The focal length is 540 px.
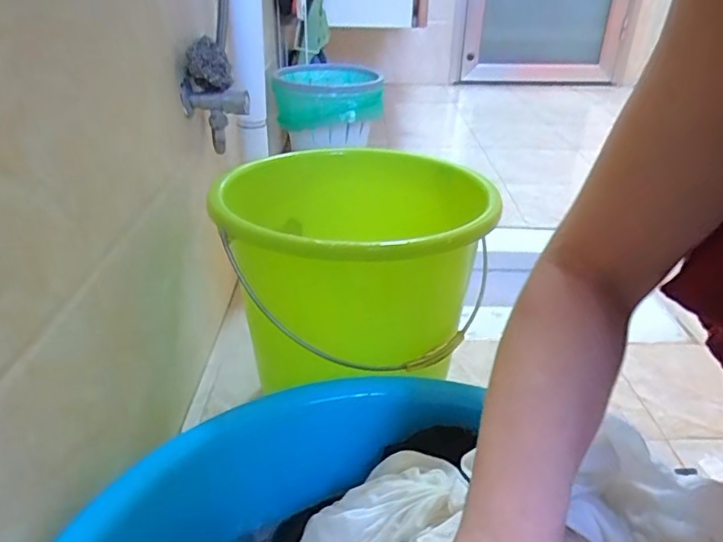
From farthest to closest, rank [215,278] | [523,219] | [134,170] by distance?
[523,219]
[215,278]
[134,170]

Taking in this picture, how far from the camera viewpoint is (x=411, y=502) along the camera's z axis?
396 millimetres

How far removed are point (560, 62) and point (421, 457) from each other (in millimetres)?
2389

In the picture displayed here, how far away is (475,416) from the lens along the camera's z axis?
0.52 metres

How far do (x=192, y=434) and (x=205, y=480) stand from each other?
0.04 meters

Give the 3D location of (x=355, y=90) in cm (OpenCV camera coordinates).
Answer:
(-1.5, -41.4, 123.6)

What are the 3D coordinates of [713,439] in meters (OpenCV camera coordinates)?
(0.446, 0.213, 0.684)

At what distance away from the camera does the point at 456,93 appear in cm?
251.4

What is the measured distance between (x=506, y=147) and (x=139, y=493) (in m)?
1.60

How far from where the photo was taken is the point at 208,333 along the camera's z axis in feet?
2.60

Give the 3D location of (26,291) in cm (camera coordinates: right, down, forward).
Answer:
(-22.8, 1.4, 36.8)

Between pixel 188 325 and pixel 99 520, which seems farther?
pixel 188 325

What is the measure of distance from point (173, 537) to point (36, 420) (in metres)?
0.14

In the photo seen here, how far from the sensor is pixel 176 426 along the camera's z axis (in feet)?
2.26

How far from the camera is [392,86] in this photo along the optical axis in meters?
2.13

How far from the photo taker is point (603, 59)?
2350 mm

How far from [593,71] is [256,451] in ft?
7.92

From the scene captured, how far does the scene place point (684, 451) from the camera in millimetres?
682

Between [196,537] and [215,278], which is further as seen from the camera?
[215,278]

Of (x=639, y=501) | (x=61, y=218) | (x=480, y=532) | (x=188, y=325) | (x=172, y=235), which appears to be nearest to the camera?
(x=480, y=532)

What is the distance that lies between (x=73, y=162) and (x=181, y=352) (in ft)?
1.13

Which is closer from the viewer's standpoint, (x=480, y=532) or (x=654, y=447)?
(x=480, y=532)

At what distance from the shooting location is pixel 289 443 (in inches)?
19.53
